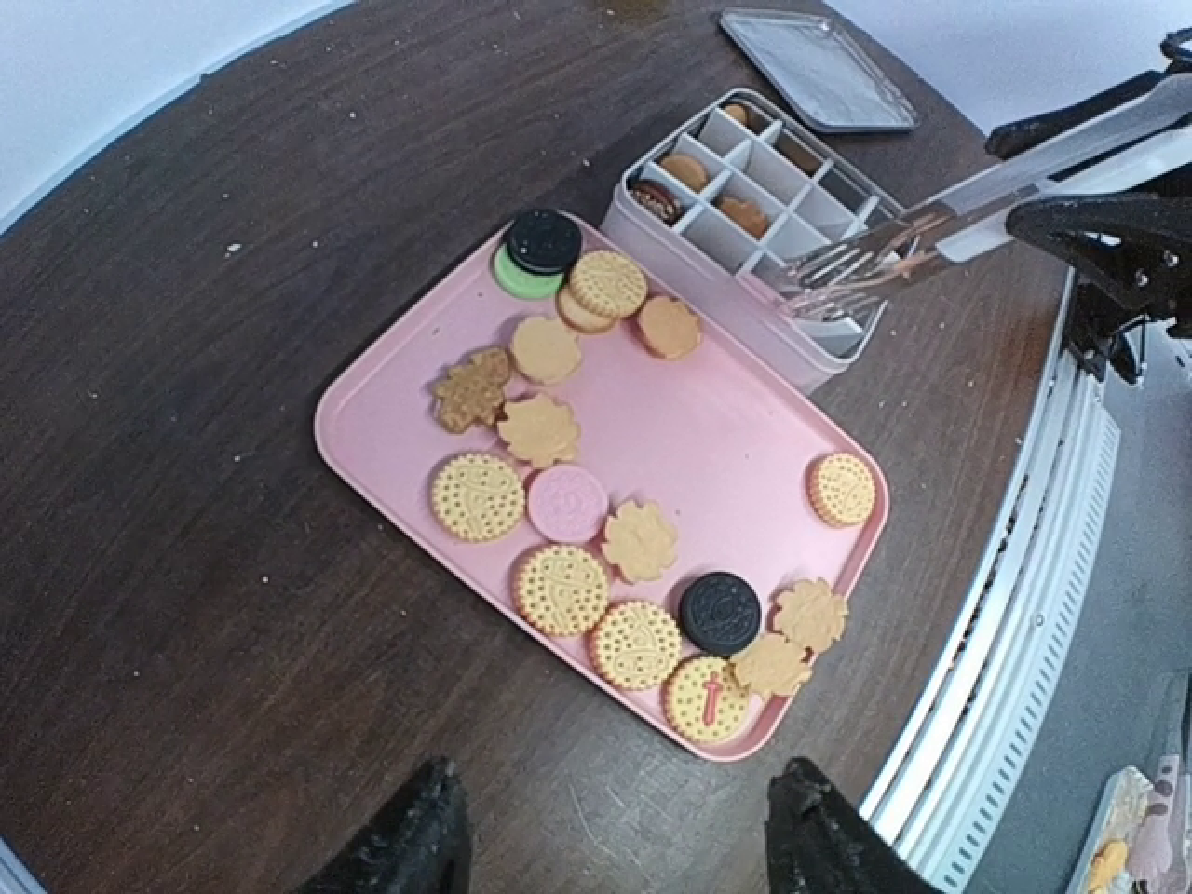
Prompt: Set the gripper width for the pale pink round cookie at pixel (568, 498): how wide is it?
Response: Approx. 4.3 cm

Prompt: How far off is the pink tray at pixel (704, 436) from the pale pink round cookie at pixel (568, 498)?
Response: Approx. 9.4 cm

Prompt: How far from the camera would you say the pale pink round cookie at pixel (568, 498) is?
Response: Approx. 33.4 cm

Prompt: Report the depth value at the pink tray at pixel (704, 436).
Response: Approx. 37.3 cm

